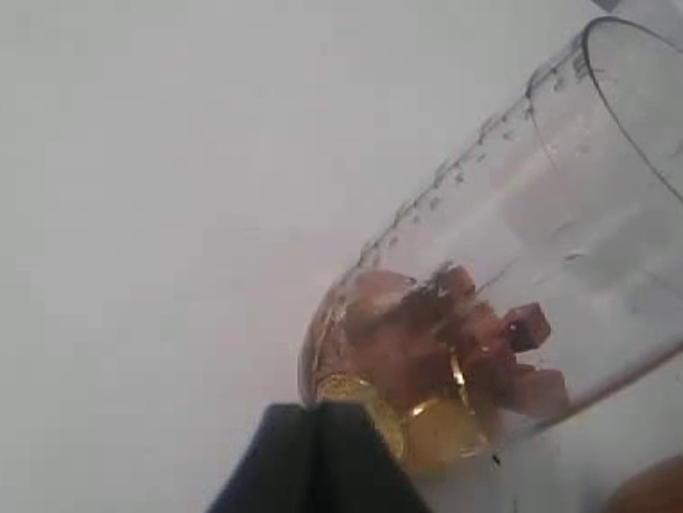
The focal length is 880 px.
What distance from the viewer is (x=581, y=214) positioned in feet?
0.69

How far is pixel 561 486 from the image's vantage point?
1.169 feet

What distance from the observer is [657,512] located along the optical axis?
31.0 cm

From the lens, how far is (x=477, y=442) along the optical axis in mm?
266

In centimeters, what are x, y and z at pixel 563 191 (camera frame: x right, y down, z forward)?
(5.2, -1.6, 21.0)

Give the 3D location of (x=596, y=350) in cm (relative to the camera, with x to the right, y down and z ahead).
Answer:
(6.4, 2.4, 22.8)

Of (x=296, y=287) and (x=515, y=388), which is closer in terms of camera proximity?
(x=515, y=388)

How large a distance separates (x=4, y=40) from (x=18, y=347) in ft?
0.42

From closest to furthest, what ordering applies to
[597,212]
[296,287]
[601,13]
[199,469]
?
[597,212] → [199,469] → [296,287] → [601,13]

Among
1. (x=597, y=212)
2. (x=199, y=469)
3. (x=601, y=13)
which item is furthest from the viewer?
(x=601, y=13)

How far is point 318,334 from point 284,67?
168mm

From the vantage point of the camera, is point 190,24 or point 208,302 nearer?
point 208,302

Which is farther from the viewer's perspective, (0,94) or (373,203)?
(373,203)

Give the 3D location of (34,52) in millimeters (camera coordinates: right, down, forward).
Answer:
(-116, -77, 327)

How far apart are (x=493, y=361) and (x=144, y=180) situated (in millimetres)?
152

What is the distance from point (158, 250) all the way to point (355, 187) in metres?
0.12

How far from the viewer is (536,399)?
0.24 m

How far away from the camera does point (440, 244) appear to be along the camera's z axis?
0.787ft

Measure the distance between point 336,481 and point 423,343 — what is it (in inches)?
6.13

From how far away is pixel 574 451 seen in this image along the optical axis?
37.4 cm

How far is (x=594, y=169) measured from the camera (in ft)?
0.67

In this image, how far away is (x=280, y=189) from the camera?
1.195ft

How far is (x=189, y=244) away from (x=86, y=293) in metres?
0.05
